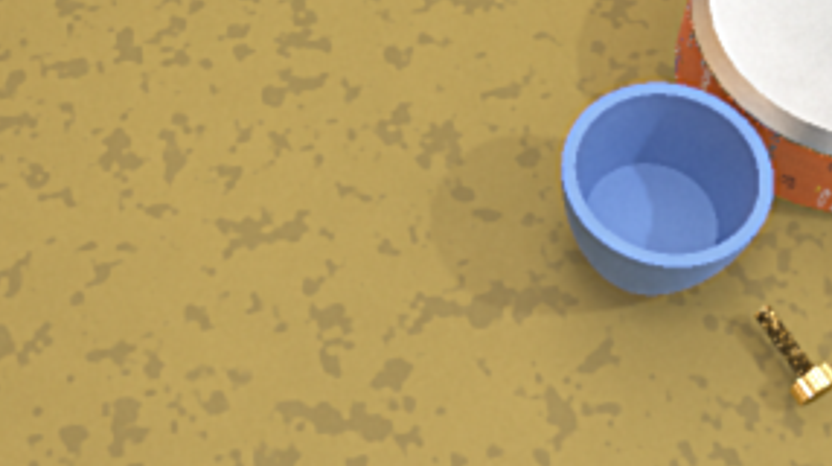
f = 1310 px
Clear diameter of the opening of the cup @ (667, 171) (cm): 4.3
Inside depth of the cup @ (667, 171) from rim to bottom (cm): 2.6
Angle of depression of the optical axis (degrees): 64
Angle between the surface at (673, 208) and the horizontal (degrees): 0
